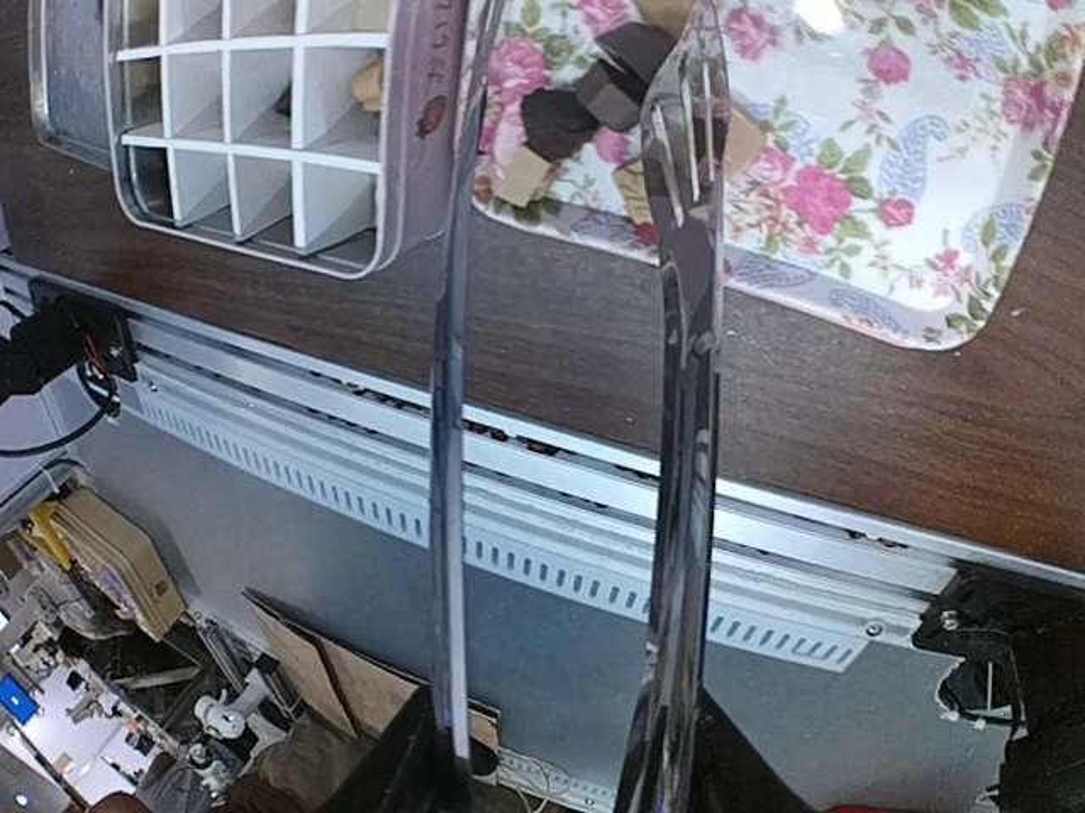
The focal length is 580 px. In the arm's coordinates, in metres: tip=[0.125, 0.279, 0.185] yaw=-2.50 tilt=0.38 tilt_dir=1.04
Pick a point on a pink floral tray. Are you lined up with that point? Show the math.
Pink floral tray: pixel (912, 117)
Where the gripper would land: (702, 319)
Offset right in the image ≈ 0.072 m
Offset up in the image ≈ 0.095 m
Image right, in the arm's axes = (cos(yaw), sin(yaw)) = (cos(-2.50), sin(-2.50)) = (-0.801, -0.598)
Image up, in the arm's axes = (-sin(yaw), cos(yaw)) = (0.598, -0.801)
Move = offset right · image right + offset up · image up = 0.072 · (-0.801, -0.598) + 0.095 · (0.598, -0.801) = (-0.001, -0.119) m
New position = tip + move = (0.125, 0.279) + (-0.001, -0.119) = (0.124, 0.160) m
Length of the move = √((-0.001)² + (-0.119)²) = 0.119 m
Lined up (within 0.02 m)? 0.119 ≥ 0.02, so no
